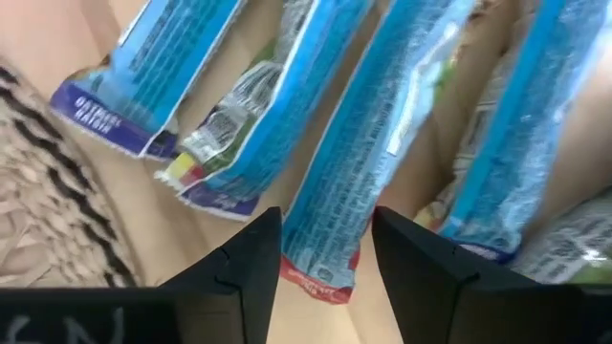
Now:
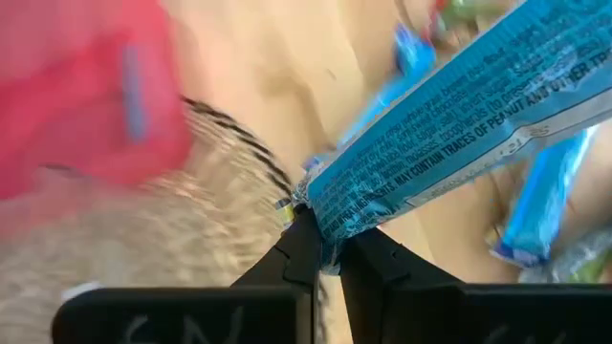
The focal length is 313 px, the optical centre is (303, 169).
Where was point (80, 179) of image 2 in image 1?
out of view
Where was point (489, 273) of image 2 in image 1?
hidden
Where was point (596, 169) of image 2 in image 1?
[595, 94]
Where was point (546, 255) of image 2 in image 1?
[510, 251]
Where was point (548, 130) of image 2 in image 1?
moved
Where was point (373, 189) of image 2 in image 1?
moved
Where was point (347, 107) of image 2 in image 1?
out of view
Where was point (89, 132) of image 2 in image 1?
out of view
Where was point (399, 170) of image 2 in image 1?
moved
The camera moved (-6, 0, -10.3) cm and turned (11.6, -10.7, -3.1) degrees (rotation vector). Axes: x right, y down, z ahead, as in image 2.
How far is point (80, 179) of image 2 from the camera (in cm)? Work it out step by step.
Same point in image 1: out of view, so can't triangulate
Depth ≈ 28.9 cm
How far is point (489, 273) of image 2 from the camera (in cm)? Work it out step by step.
Same point in image 1: hidden, so can't triangulate
Depth ≈ 20.6 cm
